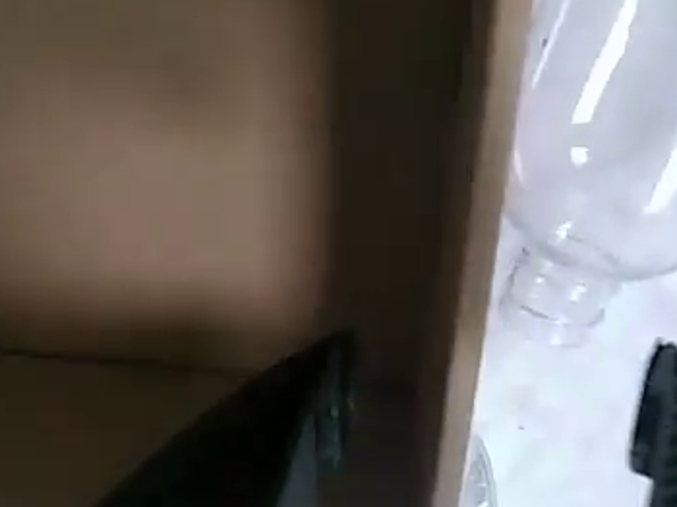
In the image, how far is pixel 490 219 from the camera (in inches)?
4.40

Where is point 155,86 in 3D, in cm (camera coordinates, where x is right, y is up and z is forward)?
(-3.2, 3.0, 15.9)

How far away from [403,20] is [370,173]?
28mm

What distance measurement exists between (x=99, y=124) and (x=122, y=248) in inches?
0.97

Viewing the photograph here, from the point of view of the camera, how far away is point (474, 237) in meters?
0.113

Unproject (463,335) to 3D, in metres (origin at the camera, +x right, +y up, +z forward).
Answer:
(0.017, -0.011, 0.118)

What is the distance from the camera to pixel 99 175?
16.8 cm

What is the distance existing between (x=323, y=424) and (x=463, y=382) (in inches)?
0.80

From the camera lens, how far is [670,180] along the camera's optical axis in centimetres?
16.2

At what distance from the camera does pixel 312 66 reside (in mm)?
154

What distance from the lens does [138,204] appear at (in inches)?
6.68

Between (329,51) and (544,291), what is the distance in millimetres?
65

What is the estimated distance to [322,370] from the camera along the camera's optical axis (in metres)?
0.120

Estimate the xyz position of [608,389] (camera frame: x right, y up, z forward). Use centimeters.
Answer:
(5.8, -2.9, 18.2)

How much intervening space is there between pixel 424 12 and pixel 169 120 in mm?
50

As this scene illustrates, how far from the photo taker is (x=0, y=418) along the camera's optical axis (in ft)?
0.558

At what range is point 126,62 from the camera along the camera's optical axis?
0.158 m

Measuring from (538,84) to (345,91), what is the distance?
0.115 feet
